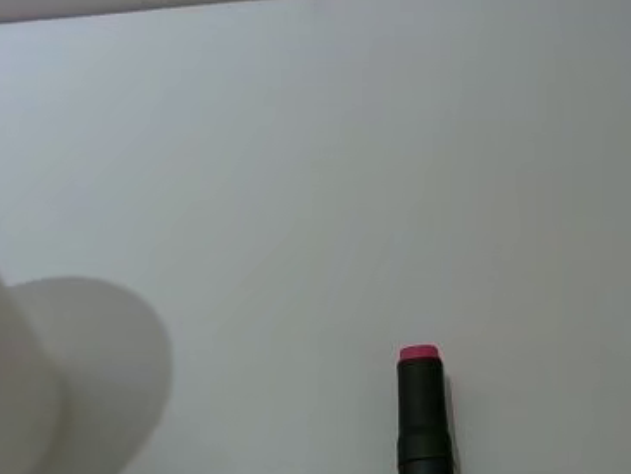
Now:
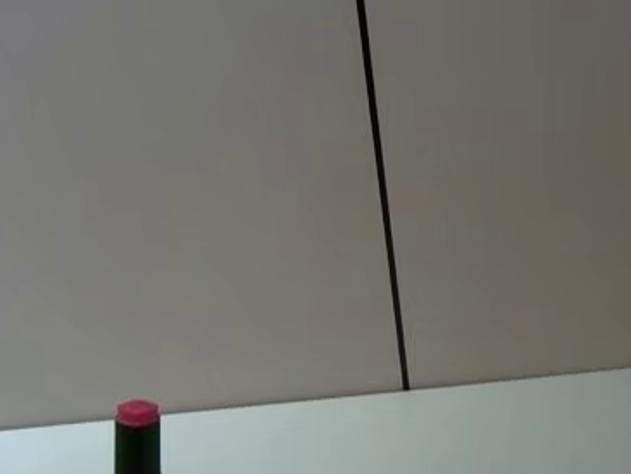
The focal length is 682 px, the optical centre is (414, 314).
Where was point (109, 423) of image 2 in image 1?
out of view
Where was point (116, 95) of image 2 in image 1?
out of view
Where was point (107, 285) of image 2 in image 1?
out of view
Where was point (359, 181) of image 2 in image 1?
out of view
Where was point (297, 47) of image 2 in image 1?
out of view
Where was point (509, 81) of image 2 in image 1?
out of view
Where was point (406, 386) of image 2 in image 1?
out of view
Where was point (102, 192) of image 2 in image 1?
out of view
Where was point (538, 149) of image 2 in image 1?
out of view
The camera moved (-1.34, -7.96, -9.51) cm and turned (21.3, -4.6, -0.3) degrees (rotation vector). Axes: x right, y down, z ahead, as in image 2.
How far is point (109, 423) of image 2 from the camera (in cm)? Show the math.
In image 1: out of view, so can't triangulate
Estimated depth ≈ 48.0 cm
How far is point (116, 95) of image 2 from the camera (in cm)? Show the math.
In image 1: out of view, so can't triangulate
Estimated depth ≈ 36.6 cm
